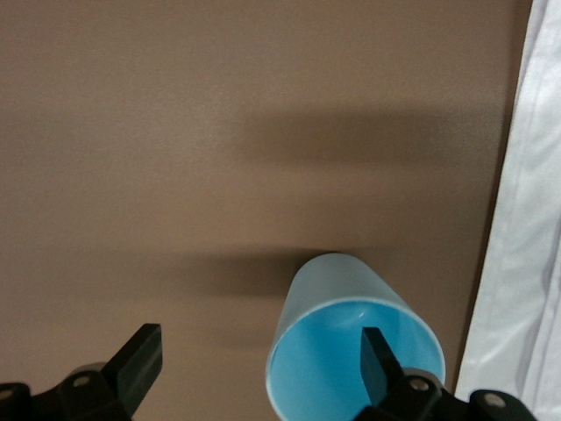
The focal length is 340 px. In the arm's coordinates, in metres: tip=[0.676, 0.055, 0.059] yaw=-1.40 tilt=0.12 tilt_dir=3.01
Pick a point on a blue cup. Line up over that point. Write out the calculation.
Blue cup: pixel (351, 343)
Going straight down, the gripper lands at: (270, 290)
Gap right in the image: about 0.052 m
Gap up in the image: about -0.030 m
Image right, in the arm's axes = (cos(yaw), sin(yaw)) = (cos(-1.40), sin(-1.40)) = (0.170, -0.985)
Image up, in the arm's axes = (-sin(yaw), cos(yaw)) = (0.985, 0.170)
Move = gap right * image right + gap up * image up = 0.052 * (0.170, -0.985) + (-0.030) * (0.985, 0.170) = (-0.021, -0.056) m
New position = tip + move = (0.676, 0.055) + (-0.021, -0.056) = (0.655, -0.001) m
Distance to move = sqrt((-0.021)^2 + (-0.056)^2) = 0.060 m
Already lined up (within 0.02 m)? 0.060 >= 0.02, so no
